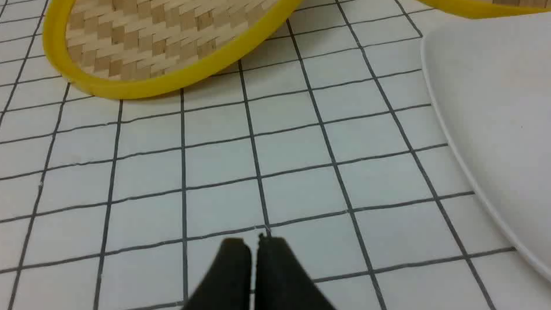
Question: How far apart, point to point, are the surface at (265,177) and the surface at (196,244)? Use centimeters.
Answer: 6.2 centimeters.

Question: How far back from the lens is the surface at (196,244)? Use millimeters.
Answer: 288 millimeters.

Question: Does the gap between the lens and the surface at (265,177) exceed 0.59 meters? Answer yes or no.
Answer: No.

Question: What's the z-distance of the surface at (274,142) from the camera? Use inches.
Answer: 13.6 inches.

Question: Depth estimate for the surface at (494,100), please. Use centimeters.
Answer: 35.6 centimeters.

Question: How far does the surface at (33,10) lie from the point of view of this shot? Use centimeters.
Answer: 49.7 centimeters.

